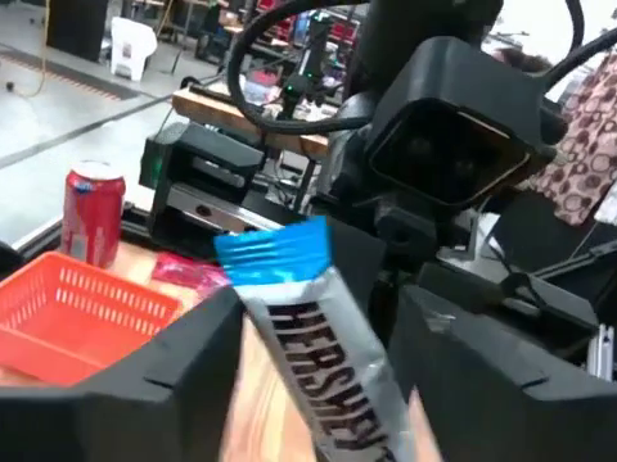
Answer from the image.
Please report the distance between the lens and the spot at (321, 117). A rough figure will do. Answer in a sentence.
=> The spot at (321, 117) sits 1.7 m from the camera.
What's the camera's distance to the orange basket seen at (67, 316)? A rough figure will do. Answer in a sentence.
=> From the lens, the orange basket seen at (67, 316) is about 0.4 m away.
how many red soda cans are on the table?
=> there is one red soda can.
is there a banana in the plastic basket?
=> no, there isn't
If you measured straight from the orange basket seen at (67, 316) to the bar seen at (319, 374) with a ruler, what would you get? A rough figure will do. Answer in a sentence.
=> The estimated distance from the bar seen at (319, 374) to the orange basket seen at (67, 316) is 0.4 m.
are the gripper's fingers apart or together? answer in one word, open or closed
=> open
